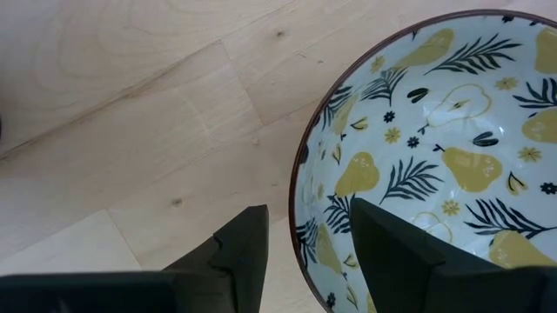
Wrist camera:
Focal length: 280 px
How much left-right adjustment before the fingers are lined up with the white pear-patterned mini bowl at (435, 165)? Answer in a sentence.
Compared with the fingertips, the white pear-patterned mini bowl at (435, 165) sits off to the side by 0.067 meters right.
